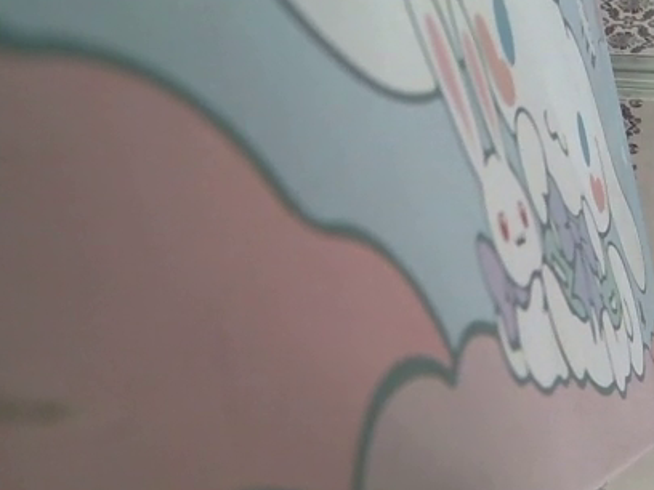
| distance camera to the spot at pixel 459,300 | 2.8 in |
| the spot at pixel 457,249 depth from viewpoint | 2.9 in |
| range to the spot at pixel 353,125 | 2.5 in |
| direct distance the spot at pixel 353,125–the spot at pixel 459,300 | 0.9 in |
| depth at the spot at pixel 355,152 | 2.5 in |
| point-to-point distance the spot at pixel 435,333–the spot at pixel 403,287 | 0.3 in |
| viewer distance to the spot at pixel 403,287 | 2.5 in |
